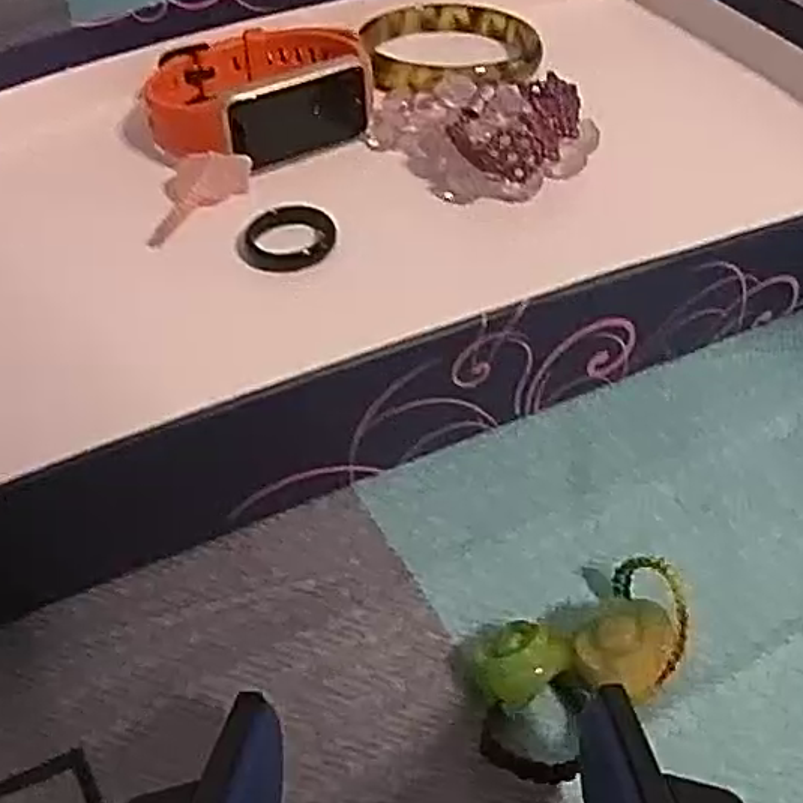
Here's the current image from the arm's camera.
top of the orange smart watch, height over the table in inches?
Approx. 1.0in.
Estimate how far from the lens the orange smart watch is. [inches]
Approx. 8.7in.
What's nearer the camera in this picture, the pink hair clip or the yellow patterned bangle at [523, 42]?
The pink hair clip.
